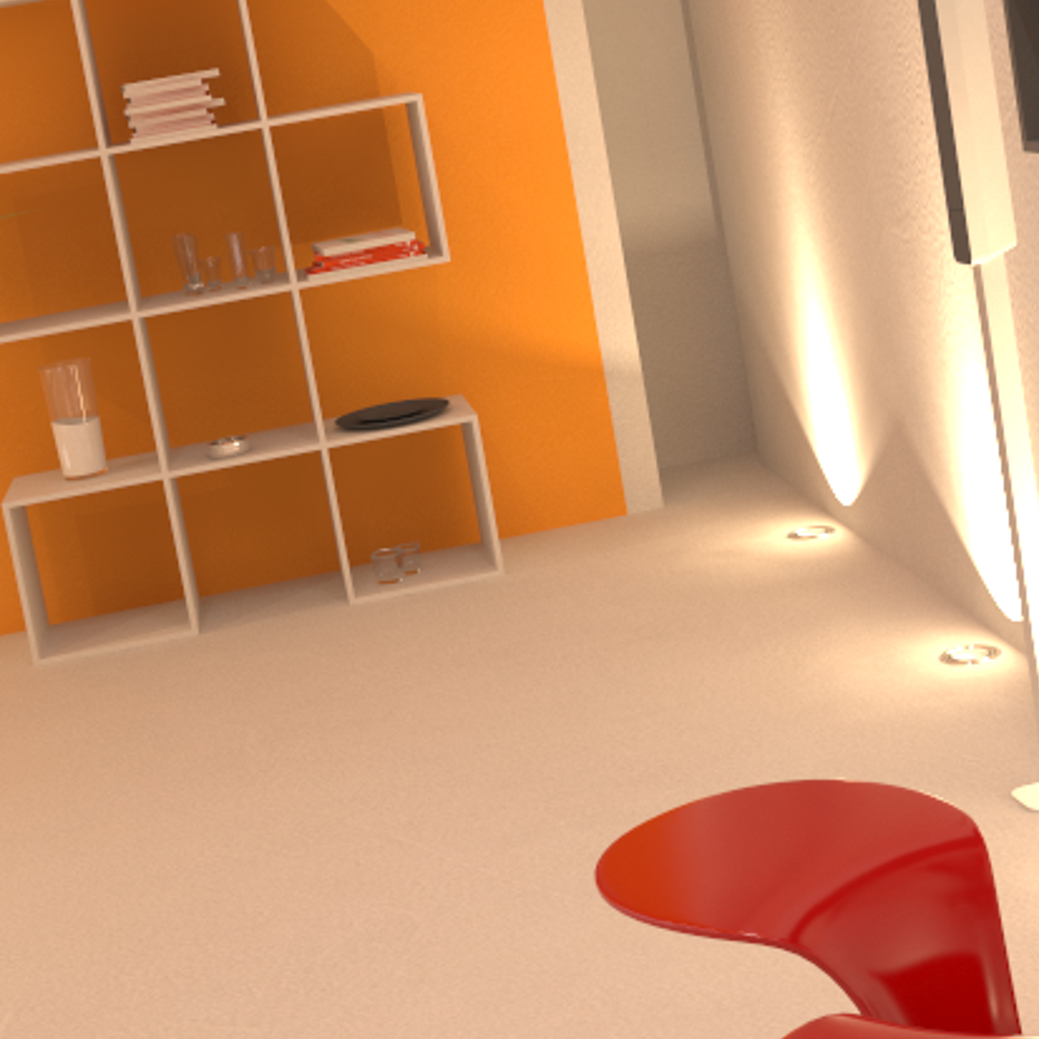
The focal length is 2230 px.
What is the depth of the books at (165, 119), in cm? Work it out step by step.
Endpoints: (128, 124), (214, 117)
Physical size ≈ 21.4 cm
Size in pixels = √((214 − 128)² + (124 − 117)²) = 86 px
Depth = focal length × physical size / size in pixels = 2230 × 21.4 / 86 = 554.9 cm
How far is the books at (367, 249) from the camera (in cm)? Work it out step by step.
Endpoints: (309, 267), (425, 246)
Physical size ≈ 29.5 cm
Size in pixels = √((425 − 309)² + (267 − 246)²) = 118 px
Depth = focal length × physical size / size in pixels = 2230 × 29.5 / 118 = 557.5 cm
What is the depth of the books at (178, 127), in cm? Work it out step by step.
Endpoints: (131, 136), (216, 124)
Physical size ≈ 21.2 cm
Size in pixels = √((216 − 131)² + (136 − 124)²) = 86 px
Depth = focal length × physical size / size in pixels = 2230 × 21.2 / 86 = 549.7 cm
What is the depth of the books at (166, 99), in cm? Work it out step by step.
Endpoints: (126, 105), (212, 94)
Physical size ≈ 21.4 cm
Size in pixels = √((212 − 126)² + (105 − 94)²) = 87 px
Depth = focal length × physical size / size in pixels = 2230 × 21.4 / 87 = 548.5 cm
